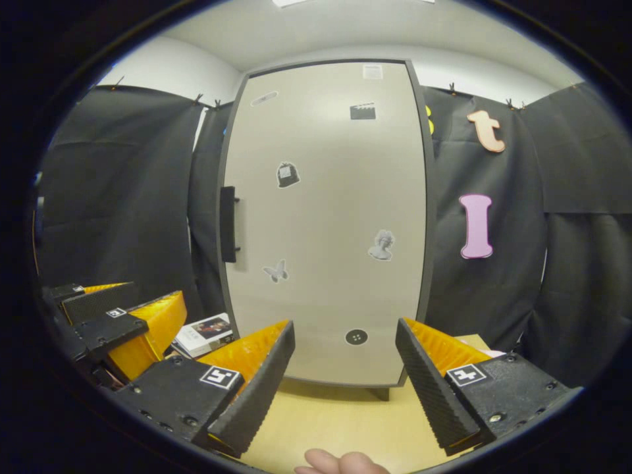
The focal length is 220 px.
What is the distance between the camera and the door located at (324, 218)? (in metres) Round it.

0.35 metres

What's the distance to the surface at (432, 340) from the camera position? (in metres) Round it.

0.10 metres

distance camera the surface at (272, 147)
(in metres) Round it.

0.36 metres

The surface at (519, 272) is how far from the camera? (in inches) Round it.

25 inches

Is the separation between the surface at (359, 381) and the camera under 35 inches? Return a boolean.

true

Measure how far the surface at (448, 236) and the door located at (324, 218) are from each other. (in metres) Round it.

0.70 metres

